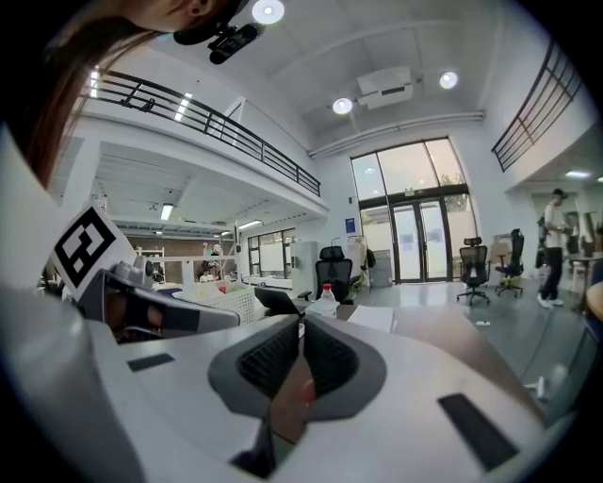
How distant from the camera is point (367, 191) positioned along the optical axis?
4.081m

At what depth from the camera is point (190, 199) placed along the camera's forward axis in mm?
2634

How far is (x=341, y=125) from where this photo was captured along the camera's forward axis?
4.033 meters

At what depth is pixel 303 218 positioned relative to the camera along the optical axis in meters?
4.963

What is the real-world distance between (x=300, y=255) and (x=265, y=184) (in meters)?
2.627

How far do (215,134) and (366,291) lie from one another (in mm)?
4755

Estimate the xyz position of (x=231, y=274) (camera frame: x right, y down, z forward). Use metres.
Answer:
(-2.446, 1.006, 4.481)

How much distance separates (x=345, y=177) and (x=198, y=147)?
4051 millimetres

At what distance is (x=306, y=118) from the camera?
3777mm

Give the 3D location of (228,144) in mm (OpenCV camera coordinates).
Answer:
(-1236, -1651, 1906)

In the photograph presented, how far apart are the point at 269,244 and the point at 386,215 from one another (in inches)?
175.45

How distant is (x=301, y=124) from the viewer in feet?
13.108

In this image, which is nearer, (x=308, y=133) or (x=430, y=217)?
(x=430, y=217)

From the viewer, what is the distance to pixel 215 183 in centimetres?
201.2

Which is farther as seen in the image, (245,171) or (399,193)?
(399,193)

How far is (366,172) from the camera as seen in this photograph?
4.123 metres

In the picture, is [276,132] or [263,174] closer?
[263,174]

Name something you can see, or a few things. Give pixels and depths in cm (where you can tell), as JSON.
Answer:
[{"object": "bottle", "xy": [325, 300], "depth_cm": 55.1}, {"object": "table", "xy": [442, 330]}, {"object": "white basket", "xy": [231, 300], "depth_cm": 55.6}]
